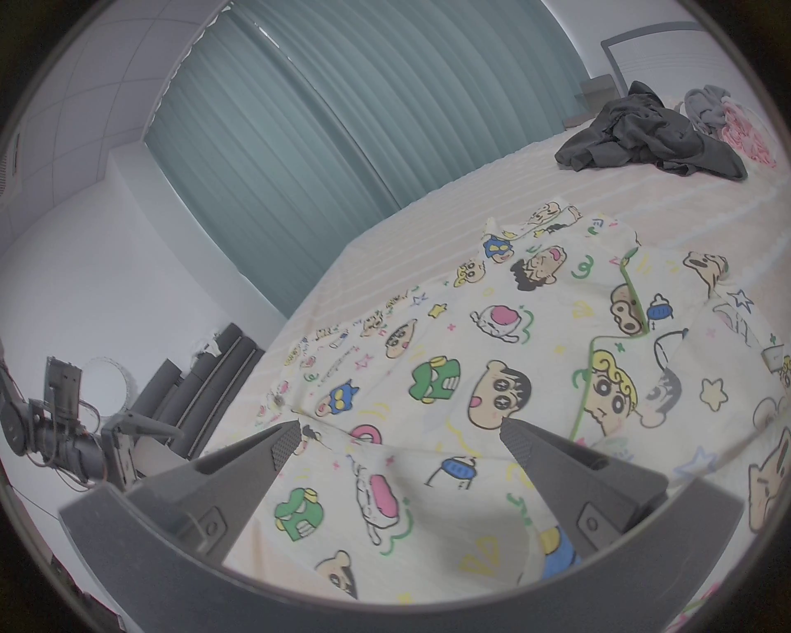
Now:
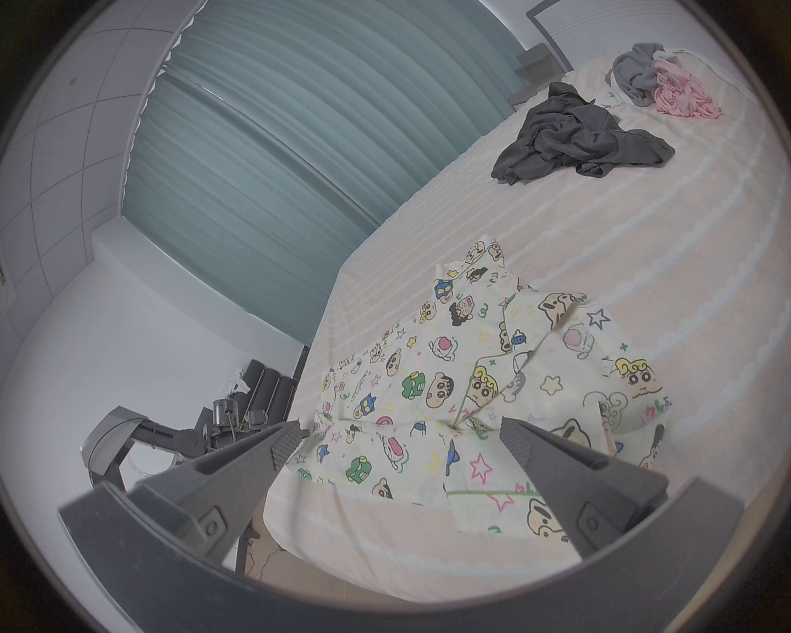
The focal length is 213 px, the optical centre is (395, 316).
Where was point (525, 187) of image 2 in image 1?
[596, 172]
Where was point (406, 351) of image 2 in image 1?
[426, 323]
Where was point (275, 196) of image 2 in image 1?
[299, 155]
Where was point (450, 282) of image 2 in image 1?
[507, 242]
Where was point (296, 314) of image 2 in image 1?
[289, 287]
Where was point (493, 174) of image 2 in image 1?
[558, 157]
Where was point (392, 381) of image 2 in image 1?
[394, 367]
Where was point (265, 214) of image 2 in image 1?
[284, 172]
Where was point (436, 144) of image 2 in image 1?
[481, 142]
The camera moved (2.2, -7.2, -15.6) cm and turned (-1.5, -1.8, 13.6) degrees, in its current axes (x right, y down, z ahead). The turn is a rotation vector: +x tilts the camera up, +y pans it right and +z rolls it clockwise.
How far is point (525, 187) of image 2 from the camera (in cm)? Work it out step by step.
In image 1: (596, 172)
Lens distortion: too large to triangulate
Depth by eye ≈ 39.7 cm
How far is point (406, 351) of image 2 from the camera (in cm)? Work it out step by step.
In image 1: (426, 323)
Lens distortion: small
With the camera's turn undone = (426, 323) rotated by (1.5, 1.8, -13.6) degrees = (433, 309)
Parallax in y = 309 - 351 = -42 px
Pixels from centre = 309 - 316 = -7 px
Depth = (focal length × move down - pixels from centre × move ahead) / parallax = (213 × (-7.2) - (-7) × (-15.6)) / (-42) = (-1533.6 - 109.2) / (-42) = -1642.8 / (-42) = 39.1 cm
